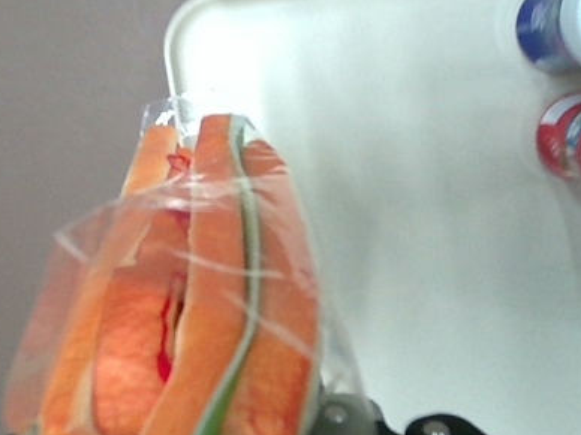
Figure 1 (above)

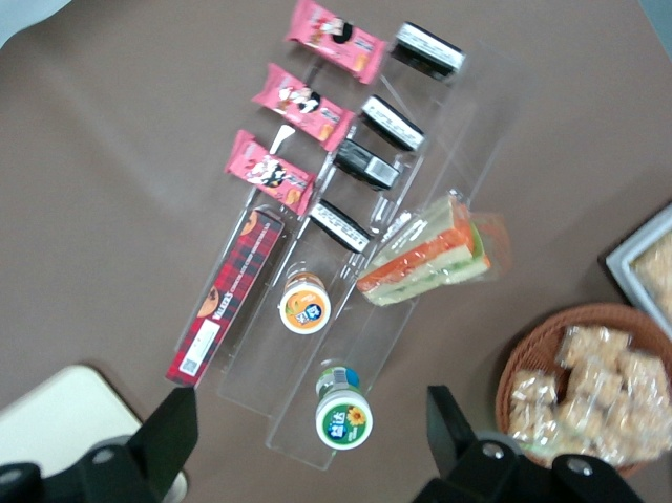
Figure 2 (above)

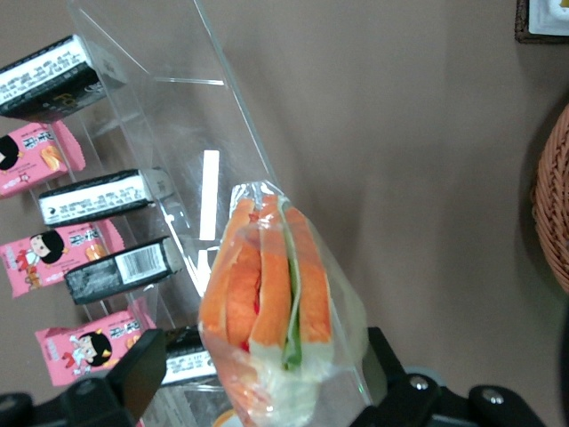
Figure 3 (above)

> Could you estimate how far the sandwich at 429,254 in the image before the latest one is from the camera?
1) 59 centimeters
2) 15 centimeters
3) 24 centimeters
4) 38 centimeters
4) 38 centimeters
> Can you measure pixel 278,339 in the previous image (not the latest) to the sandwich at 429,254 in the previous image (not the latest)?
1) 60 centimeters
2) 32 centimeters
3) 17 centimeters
2) 32 centimeters
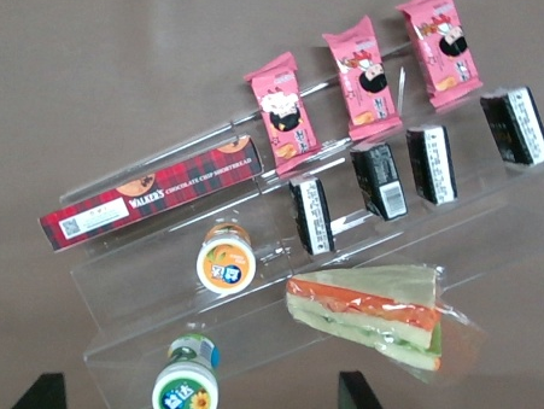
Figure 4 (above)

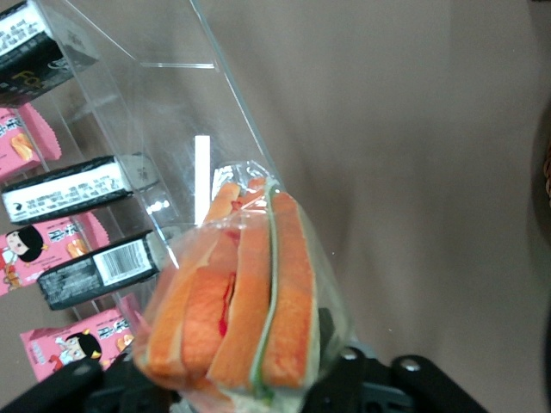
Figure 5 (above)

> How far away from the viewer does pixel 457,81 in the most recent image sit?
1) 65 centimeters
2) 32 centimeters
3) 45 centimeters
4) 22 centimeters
2) 32 centimeters
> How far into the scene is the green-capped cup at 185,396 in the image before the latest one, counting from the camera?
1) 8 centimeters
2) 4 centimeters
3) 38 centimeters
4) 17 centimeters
3) 38 centimeters
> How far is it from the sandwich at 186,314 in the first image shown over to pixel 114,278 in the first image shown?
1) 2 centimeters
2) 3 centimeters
1) 2 centimeters
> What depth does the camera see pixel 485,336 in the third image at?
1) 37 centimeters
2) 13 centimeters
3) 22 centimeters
1) 37 centimeters
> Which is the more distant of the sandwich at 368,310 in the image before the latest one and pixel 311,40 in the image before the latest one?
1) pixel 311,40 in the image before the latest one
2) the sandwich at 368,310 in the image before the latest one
1) pixel 311,40 in the image before the latest one
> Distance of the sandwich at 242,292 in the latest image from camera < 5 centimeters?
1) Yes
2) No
2) No
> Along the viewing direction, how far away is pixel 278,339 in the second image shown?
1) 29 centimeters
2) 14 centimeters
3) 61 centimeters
3) 61 centimeters
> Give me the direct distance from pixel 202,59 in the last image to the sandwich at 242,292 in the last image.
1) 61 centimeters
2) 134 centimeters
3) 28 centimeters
3) 28 centimeters
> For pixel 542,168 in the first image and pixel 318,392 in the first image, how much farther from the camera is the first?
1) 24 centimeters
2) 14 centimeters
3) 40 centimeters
1) 24 centimeters
